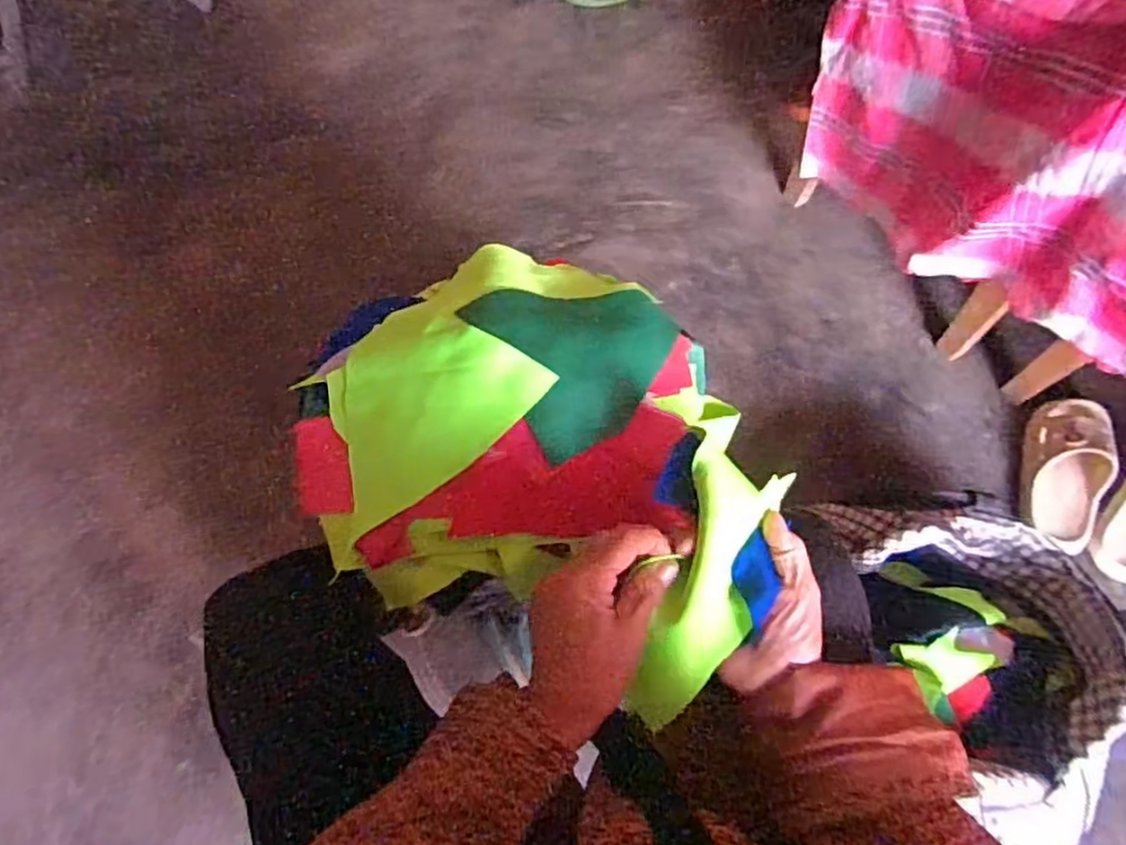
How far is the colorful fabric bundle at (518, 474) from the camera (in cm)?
54.2
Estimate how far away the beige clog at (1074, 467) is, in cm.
95.6
